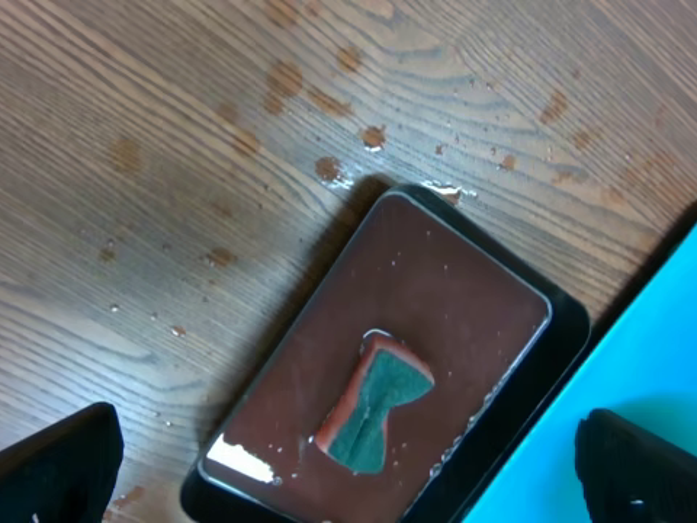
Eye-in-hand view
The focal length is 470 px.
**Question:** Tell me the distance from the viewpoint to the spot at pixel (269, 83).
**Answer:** 0.302 m

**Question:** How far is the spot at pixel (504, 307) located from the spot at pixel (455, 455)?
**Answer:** 0.127 m

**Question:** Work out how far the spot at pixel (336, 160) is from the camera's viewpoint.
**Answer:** 0.319 m

